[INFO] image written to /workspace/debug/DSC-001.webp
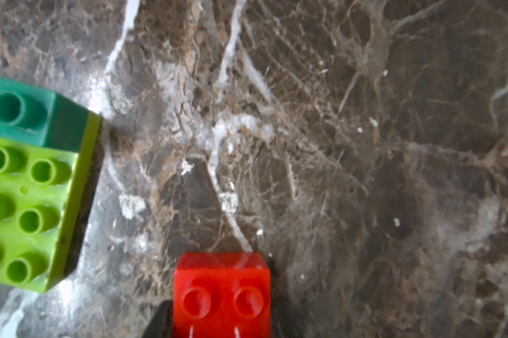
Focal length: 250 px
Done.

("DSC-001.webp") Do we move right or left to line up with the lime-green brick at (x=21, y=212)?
left

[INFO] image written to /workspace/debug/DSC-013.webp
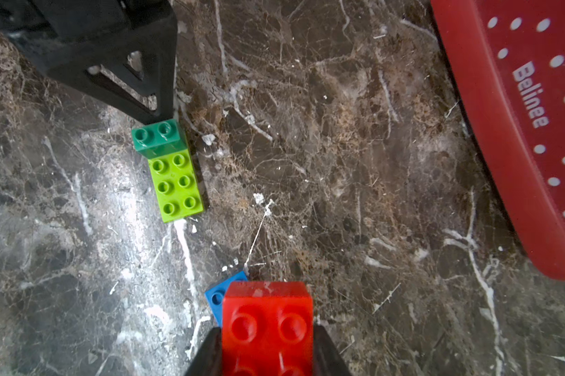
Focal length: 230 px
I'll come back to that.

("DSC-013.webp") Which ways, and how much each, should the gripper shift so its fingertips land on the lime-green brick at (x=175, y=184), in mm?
72 to the left, 22 up, 103 forward

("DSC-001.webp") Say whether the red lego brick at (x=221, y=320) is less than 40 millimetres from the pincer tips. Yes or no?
Yes

